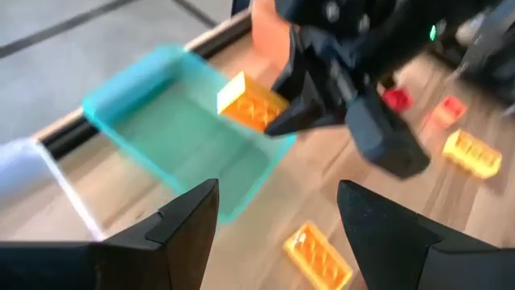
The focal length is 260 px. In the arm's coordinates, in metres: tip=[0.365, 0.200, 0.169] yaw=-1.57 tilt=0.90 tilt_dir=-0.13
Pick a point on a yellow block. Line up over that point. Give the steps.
Yellow block: pixel (249, 103)
Spot straight below the gripper: (242, 257)
Offset right in the image: about -0.009 m (measured parallel to the ground, though from here the point appears right of the landing spot)
Offset up in the image: about 0.101 m
Image right, in the arm's axes = (cos(yaw), sin(yaw)) = (cos(-1.57), sin(-1.57)) = (0.001, -1.000)
Image up, in the arm's axes = (-sin(yaw), cos(yaw)) = (1.000, 0.001)
Move = offset right * image right + offset up * image up = -0.009 * (0.001, -1.000) + 0.101 * (1.000, 0.001) = (0.101, 0.009) m
Goal = tip + move = (0.365, 0.200) + (0.101, 0.009) = (0.466, 0.209) m
Length of the move = sqrt(0.101^2 + 0.009^2) = 0.101 m
Lined up to begin with (within 0.02 m)? 0.101 >= 0.02, so no
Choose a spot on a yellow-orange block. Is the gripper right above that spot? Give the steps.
Yellow-orange block: pixel (323, 265)
Spot straight below the gripper: (242, 257)
Offset right in the image: about 0.078 m
Offset up in the image: about -0.009 m
Image right, in the arm's axes = (cos(yaw), sin(yaw)) = (cos(-1.57), sin(-1.57)) = (0.001, -1.000)
Image up, in the arm's axes = (-sin(yaw), cos(yaw)) = (1.000, 0.001)
Move = offset right * image right + offset up * image up = 0.078 * (0.001, -1.000) + (-0.009) * (1.000, 0.001) = (-0.009, -0.078) m
Goal = tip + move = (0.365, 0.200) + (-0.009, -0.078) = (0.356, 0.122) m
Length of the move = sqrt((-0.009)^2 + (-0.078)^2) = 0.079 m
Lined up (within 0.02 m)? 0.079 >= 0.02, so no
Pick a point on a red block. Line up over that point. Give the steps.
Red block: pixel (397, 97)
Spot straight below the gripper: (242, 257)
Offset right in the image: about 0.221 m
Offset up in the image: about 0.219 m
Image right, in the arm's axes = (cos(yaw), sin(yaw)) = (cos(-1.57), sin(-1.57)) = (0.001, -1.000)
Image up, in the arm's axes = (-sin(yaw), cos(yaw)) = (1.000, 0.001)
Move = offset right * image right + offset up * image up = 0.221 * (0.001, -1.000) + 0.219 * (1.000, 0.001) = (0.219, -0.221) m
Goal = tip + move = (0.365, 0.200) + (0.219, -0.221) = (0.584, -0.021) m
Length of the move = sqrt(0.219^2 + (-0.221)^2) = 0.311 m
Lined up to begin with (within 0.02 m)? 0.311 >= 0.02, so no
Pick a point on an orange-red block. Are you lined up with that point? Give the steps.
Orange-red block: pixel (449, 111)
Spot straight below the gripper: (242, 257)
Offset right in the image: about 0.305 m
Offset up in the image: about 0.207 m
Image right, in the arm's axes = (cos(yaw), sin(yaw)) = (cos(-1.57), sin(-1.57)) = (0.001, -1.000)
Image up, in the arm's axes = (-sin(yaw), cos(yaw)) = (1.000, 0.001)
Move = offset right * image right + offset up * image up = 0.305 * (0.001, -1.000) + 0.207 * (1.000, 0.001) = (0.207, -0.305) m
Goal = tip + move = (0.365, 0.200) + (0.207, -0.305) = (0.572, -0.105) m
Length of the move = sqrt(0.207^2 + (-0.305)^2) = 0.369 m
Lined up (within 0.02 m)? 0.369 >= 0.02, so no
